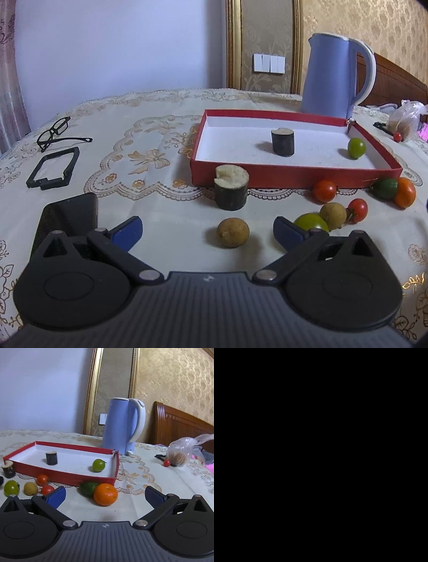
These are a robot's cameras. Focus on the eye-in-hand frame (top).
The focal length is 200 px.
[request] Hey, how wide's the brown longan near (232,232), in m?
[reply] Side to side, the width of the brown longan near (232,232) is about 0.026 m.
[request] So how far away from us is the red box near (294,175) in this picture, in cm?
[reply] Looking through the camera, the red box near (294,175) is about 20.4 cm away.
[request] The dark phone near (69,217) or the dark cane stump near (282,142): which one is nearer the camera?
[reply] When the dark phone near (69,217) and the dark cane stump near (282,142) are compared by distance to the camera, the closer is the dark phone.
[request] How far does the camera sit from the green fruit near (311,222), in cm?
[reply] The z-distance from the camera to the green fruit near (311,222) is 13.9 cm.
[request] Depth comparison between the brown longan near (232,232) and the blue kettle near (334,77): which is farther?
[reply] Seen from the camera, of the brown longan near (232,232) and the blue kettle near (334,77) the further one is the blue kettle.
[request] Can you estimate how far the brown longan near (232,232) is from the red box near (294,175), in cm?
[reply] A string stretched from the red box near (294,175) to the brown longan near (232,232) would measure 10.2 cm.
